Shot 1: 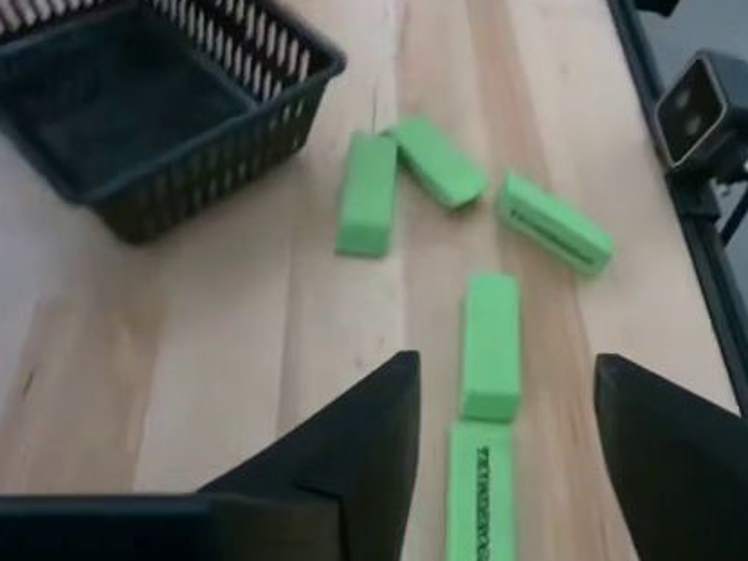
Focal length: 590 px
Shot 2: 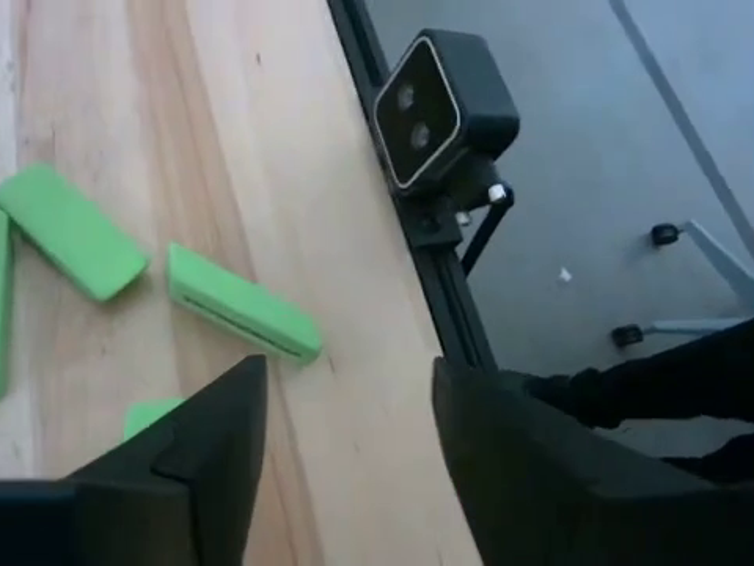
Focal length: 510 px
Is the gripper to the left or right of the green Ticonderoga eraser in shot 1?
Left
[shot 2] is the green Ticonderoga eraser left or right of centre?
Left
